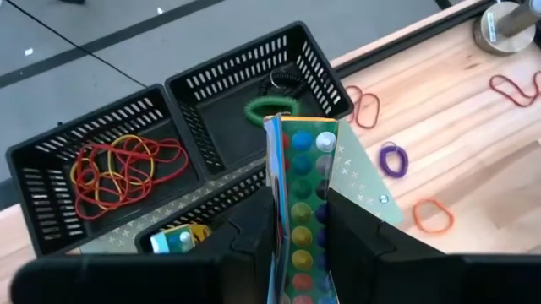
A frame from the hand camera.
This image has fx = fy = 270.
Prompt: How far off is the point at <101, 83> from whoever took this picture? Use inches.
Response: 55.3 inches

Prompt: How far off is the yellow-and-green crayon box at pixel <301, 186> from whoever took this picture? Use inches.
Response: 3.5 inches

Prompt: How far off is the green coil at pixel <270, 107> from whoever took this picture? Use inches.
Response: 12.2 inches

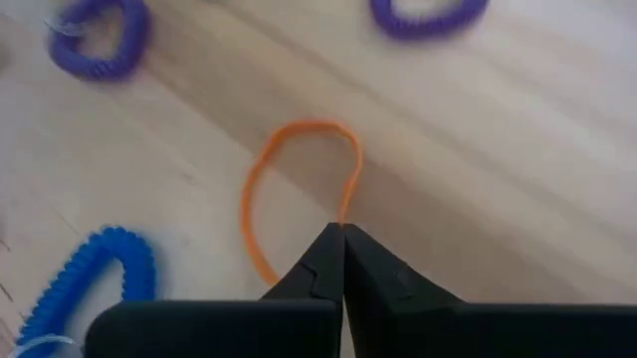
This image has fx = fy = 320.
Prompt: How far off is the point at <207, 286> from whoever took this picture? Use inches.
Response: 4.6 inches

Prompt: How far off is the point at <402, 93> from whoever took this picture? Use inches.
Response: 5.2 inches

Prompt: How far off is the point at <475, 274> from whoever took this picture? Use inches.
Response: 4.3 inches

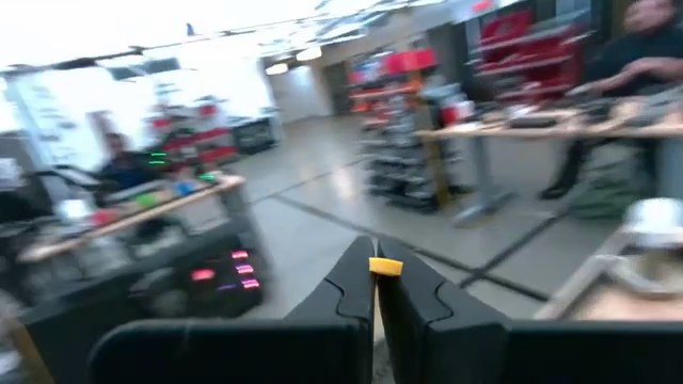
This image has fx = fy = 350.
Prompt: How far off is the point at <181, 240> from whoever took this picture? Use inches.
Response: 98.0 inches

Prompt: How far off is the point at <519, 116> from whoever took this picture? Use inches.
Response: 88.7 inches

Prompt: How far off is the point at <239, 268> from whoever took this picture? Use inches.
Response: 94.3 inches

